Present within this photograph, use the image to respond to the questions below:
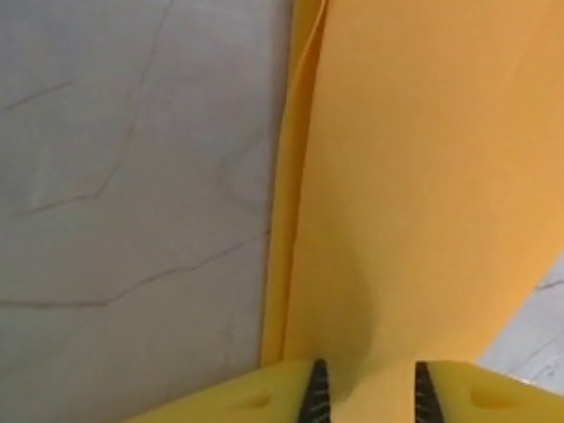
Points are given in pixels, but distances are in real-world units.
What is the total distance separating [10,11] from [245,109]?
26mm

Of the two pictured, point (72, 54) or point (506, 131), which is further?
point (506, 131)

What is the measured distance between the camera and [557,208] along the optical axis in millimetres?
111

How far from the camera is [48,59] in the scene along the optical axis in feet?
0.226

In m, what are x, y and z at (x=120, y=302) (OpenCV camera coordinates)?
(-0.017, 0.009, 0.081)

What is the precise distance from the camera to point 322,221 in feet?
0.290

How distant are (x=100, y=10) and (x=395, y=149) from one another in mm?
40

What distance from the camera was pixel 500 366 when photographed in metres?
0.117

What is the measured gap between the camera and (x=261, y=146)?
8.3 cm

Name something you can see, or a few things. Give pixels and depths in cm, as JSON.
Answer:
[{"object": "paper", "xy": [522, 48], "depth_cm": 9.6}]

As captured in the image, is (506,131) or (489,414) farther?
(506,131)

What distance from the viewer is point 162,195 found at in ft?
0.259

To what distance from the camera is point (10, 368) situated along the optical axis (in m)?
0.077

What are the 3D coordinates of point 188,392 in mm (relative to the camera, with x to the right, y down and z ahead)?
(-11, 21, 89)

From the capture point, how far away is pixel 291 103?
0.082m

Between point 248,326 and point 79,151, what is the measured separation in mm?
30

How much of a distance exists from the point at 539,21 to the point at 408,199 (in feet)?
0.104
